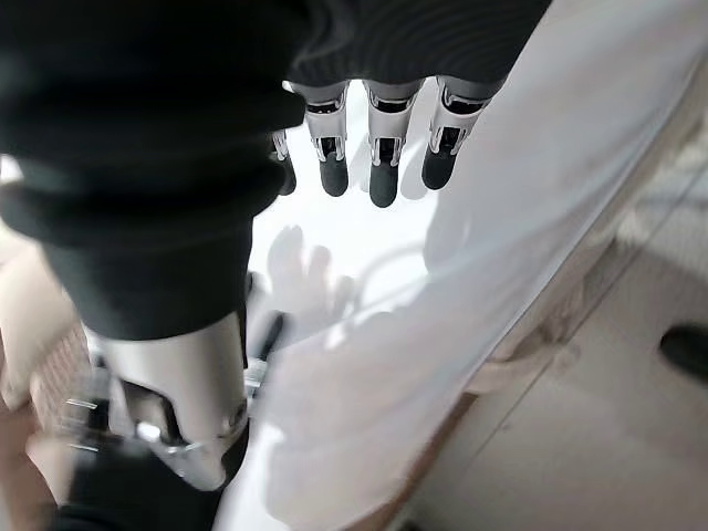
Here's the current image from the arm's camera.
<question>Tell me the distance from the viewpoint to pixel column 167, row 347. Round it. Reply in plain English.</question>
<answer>The camera sees pixel column 167, row 347 at a depth of 7cm.</answer>
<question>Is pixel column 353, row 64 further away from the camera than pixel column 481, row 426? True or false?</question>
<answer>false</answer>
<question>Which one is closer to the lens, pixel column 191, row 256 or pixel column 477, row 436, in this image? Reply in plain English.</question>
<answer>Comparing how far pixel column 191, row 256 and pixel column 477, row 436 are from the camera, the nearer is pixel column 191, row 256.</answer>
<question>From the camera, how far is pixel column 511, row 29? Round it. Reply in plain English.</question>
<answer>The z-distance from the camera to pixel column 511, row 29 is 7cm.</answer>
